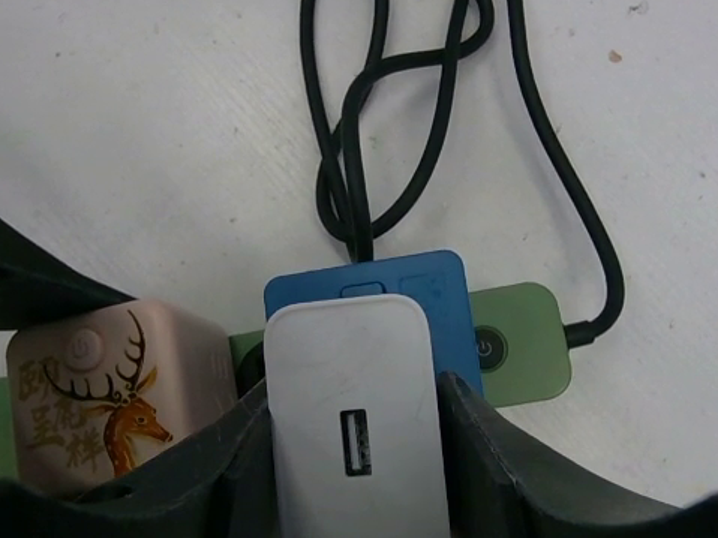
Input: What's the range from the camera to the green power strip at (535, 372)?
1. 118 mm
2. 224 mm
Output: 2. 224 mm
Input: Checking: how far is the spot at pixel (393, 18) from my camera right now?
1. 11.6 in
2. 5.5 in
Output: 1. 11.6 in
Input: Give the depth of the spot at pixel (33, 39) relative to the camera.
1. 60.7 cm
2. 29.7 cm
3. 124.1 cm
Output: 2. 29.7 cm
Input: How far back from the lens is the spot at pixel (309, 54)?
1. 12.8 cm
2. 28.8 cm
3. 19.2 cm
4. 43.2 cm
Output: 2. 28.8 cm
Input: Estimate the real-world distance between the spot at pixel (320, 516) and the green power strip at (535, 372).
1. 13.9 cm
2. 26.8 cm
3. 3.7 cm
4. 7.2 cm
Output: 1. 13.9 cm
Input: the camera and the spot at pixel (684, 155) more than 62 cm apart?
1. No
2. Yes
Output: 1. No
